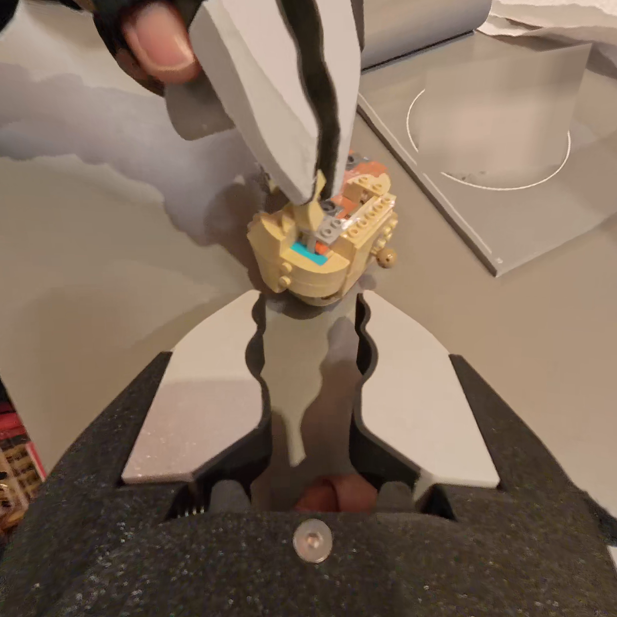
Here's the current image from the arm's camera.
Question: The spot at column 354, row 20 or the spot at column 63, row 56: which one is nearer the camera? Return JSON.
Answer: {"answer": "spot at column 354, row 20"}

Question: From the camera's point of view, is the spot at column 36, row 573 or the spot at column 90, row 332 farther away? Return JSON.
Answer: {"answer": "spot at column 90, row 332"}

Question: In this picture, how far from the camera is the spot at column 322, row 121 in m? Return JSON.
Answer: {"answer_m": 0.116}

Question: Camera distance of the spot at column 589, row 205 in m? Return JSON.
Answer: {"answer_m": 0.196}

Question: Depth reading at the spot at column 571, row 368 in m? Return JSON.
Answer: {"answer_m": 0.160}

